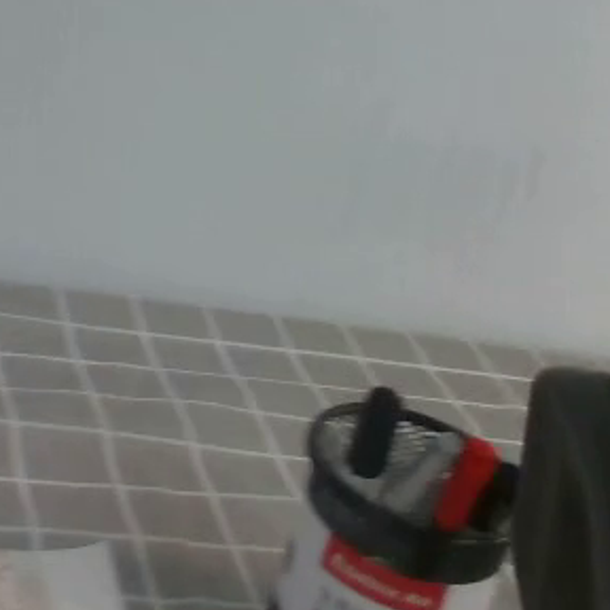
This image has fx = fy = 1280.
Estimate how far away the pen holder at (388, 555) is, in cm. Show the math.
Physical span ≈ 7.7 cm
Edges: (296, 534), (493, 583)
Span in pixels = √((493 − 296)² + (583 − 534)²) = 203 px
Depth = focal length × physical span / span in pixels = 1280 × 7.7 / 203 = 48.6 cm
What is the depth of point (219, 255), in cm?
82.4
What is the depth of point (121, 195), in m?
0.791
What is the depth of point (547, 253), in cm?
86.9
